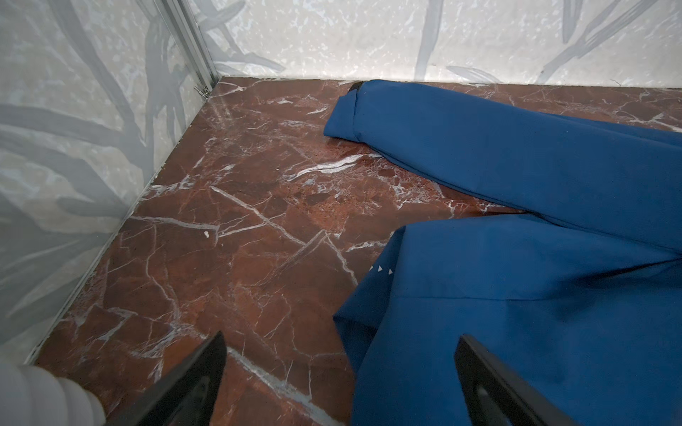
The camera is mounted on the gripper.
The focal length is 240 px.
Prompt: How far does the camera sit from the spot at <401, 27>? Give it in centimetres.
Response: 37.3 cm.

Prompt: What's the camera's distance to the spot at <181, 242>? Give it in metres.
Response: 0.247 m.

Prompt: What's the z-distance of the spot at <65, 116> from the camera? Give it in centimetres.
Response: 25.9 cm.

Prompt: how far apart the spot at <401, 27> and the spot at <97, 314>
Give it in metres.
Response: 0.498 m.

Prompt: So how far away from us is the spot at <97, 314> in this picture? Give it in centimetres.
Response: 21.2 cm.

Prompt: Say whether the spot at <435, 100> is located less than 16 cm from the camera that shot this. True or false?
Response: False.

